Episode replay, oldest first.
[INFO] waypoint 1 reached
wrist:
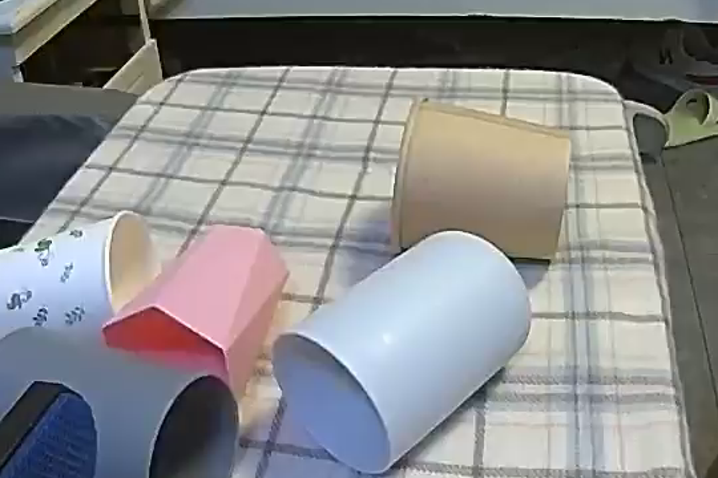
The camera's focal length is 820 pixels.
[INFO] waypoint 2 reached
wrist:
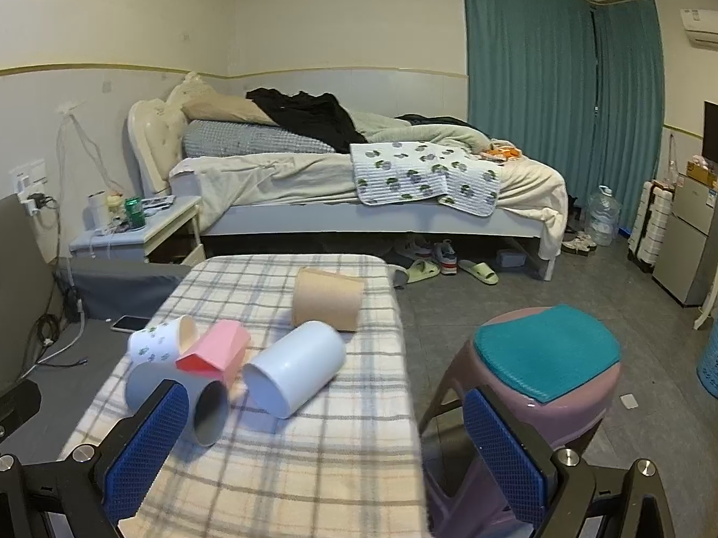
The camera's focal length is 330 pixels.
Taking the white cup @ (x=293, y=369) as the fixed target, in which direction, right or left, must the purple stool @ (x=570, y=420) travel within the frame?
left
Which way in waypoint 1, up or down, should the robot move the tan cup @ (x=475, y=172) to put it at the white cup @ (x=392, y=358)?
down
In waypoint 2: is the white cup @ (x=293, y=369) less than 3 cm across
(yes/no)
no
